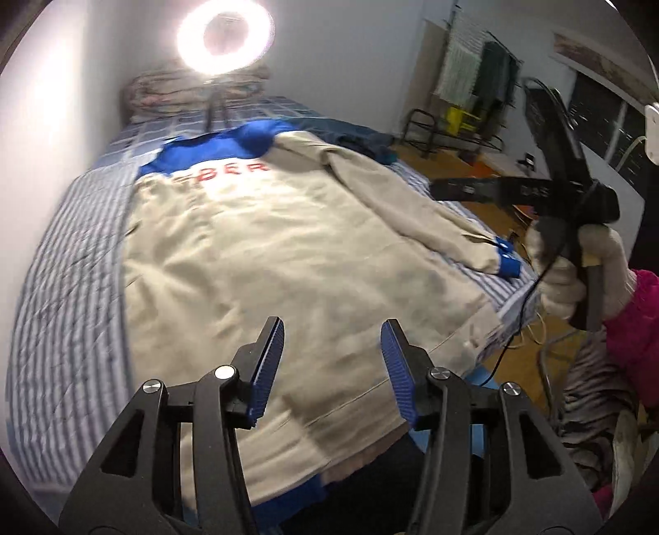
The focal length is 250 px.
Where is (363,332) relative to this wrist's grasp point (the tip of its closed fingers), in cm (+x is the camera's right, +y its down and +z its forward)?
(3.4, 3.8, 12.4)

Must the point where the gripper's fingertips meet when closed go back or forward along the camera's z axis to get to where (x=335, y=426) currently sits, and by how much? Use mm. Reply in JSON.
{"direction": "forward", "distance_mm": 51}

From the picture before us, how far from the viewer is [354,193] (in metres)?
0.431

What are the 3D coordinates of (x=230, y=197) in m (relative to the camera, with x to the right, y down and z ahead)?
(-0.158, -0.101, 0.373)

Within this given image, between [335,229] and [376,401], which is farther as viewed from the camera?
[335,229]

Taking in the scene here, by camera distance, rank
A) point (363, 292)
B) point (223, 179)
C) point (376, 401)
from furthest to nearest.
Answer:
point (223, 179)
point (363, 292)
point (376, 401)

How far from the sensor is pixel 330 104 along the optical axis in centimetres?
168.2

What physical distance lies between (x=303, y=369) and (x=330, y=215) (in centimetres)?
23.5

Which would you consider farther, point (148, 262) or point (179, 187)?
point (179, 187)

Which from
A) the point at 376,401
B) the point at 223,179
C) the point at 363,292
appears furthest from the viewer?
the point at 223,179

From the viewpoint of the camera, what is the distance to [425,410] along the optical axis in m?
0.077

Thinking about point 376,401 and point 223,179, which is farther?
point 223,179

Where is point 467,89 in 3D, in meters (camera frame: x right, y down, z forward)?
(1.218, -1.546, 1.654)

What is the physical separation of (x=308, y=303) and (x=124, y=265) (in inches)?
9.40

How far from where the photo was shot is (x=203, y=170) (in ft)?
1.401

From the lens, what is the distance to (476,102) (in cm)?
180.5

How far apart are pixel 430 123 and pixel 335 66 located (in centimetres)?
92.0

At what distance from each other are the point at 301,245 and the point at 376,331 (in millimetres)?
140

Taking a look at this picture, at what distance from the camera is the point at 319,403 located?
193mm

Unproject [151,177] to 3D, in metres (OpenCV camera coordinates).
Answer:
(-0.305, -0.144, 0.338)

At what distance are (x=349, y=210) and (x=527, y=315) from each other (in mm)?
379

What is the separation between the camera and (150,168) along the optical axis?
1.331 feet

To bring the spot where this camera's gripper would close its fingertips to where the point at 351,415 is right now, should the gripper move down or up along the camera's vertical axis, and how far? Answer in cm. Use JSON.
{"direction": "down", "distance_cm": 9.8}

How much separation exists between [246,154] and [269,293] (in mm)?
388

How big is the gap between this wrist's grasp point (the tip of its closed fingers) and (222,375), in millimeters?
68

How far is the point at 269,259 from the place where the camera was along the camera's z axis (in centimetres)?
29.1

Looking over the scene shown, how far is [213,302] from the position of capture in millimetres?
240
